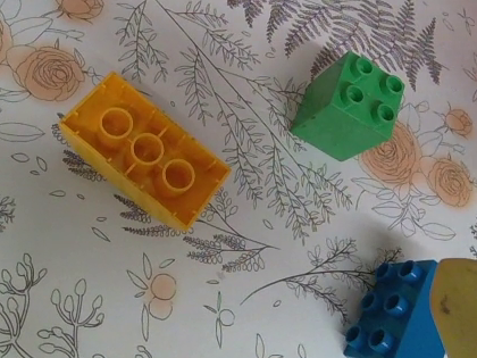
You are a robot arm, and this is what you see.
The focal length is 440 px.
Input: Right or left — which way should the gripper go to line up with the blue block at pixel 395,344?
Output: right
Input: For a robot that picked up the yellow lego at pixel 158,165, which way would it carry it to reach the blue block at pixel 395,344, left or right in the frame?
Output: right
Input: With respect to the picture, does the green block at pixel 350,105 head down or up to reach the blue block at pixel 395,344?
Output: down
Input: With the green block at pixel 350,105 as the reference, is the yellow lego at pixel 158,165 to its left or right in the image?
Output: left
